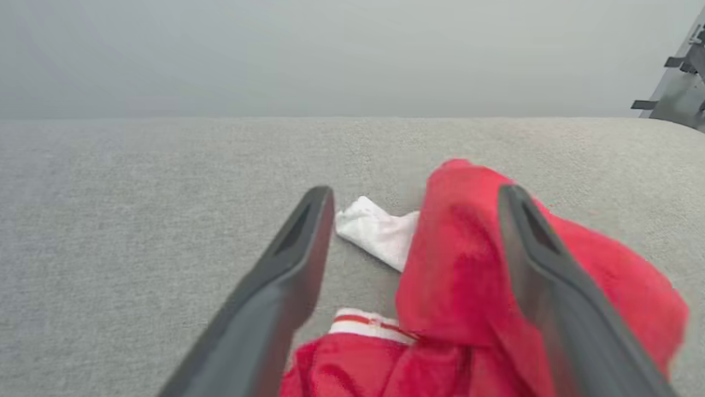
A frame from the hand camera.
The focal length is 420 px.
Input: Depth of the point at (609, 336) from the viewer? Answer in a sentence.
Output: Seen from the camera, the point at (609, 336) lies at a depth of 61 mm.
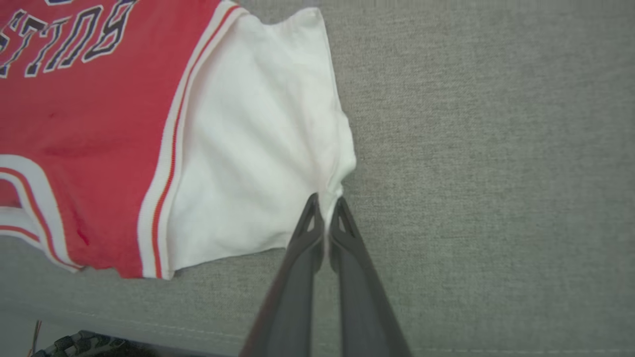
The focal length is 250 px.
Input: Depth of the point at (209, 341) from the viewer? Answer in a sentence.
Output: Seen from the camera, the point at (209, 341) lies at a depth of 129 mm.
